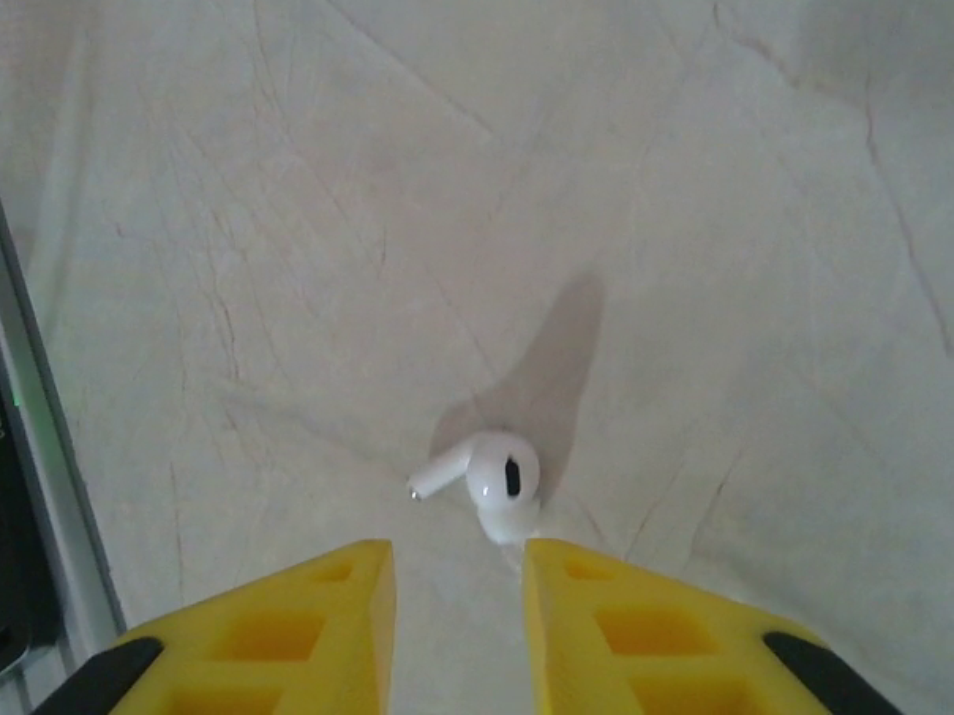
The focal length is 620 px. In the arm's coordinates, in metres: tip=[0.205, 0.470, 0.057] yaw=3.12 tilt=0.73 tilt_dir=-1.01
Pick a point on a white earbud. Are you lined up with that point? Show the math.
White earbud: at (498, 463)
Going straight down, the gripper lands at: (546, 527)
Offset right in the picture: about -0.006 m
Offset up in the picture: about 0.014 m
Picture right, in the arm's axes = (cos(yaw), sin(yaw)) = (cos(3.12), sin(3.12)) = (-1.000, 0.022)
Picture up, in the arm's axes = (-sin(yaw), cos(yaw)) = (-0.022, -1.000)
Move = offset right * picture right + offset up * picture up = -0.006 * (-1.000, 0.022) + 0.014 * (-0.022, -1.000) = (0.006, -0.014) m
New position = tip + move = (0.205, 0.470) + (0.006, -0.014) = (0.211, 0.456) m
Length of the move = sqrt(0.006^2 + (-0.014)^2) = 0.015 m
Lined up (within 0.02 m)? 0.015 < 0.02, so yes
